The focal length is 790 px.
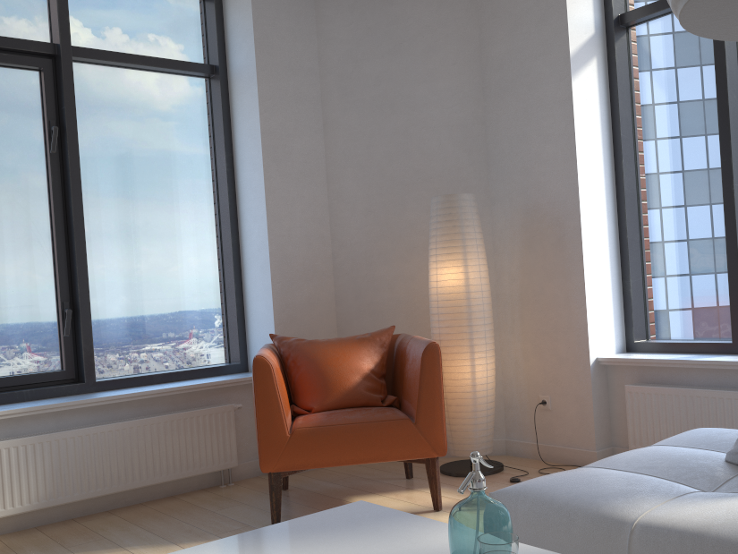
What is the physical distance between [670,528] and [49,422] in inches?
122

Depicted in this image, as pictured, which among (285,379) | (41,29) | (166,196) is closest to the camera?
(285,379)

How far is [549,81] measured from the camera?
4433 millimetres

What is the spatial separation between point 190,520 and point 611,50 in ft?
11.1

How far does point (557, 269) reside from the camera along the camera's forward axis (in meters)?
4.44

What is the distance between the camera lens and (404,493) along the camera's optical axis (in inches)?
159

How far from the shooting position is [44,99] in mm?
4344

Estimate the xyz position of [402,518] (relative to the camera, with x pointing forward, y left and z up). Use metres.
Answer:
(2.06, -0.09, -0.63)

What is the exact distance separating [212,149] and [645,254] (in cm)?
268

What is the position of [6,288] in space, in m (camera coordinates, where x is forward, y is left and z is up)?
(4.19, 1.91, -0.06)

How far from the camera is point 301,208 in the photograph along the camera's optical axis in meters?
4.81

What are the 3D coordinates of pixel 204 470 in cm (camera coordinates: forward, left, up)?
(436, 91, -107)

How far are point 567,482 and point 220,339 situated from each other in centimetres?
300

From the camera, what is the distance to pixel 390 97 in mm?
4896

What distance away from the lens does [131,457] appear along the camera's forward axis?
411 cm

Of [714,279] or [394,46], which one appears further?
[394,46]

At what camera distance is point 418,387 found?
144 inches

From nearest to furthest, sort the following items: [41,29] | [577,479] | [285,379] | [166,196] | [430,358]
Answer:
[577,479], [430,358], [285,379], [41,29], [166,196]

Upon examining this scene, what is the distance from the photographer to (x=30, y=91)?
4.33 metres

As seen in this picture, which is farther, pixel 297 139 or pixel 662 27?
pixel 297 139

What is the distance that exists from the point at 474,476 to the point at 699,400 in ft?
8.76

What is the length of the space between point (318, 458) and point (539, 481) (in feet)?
4.64
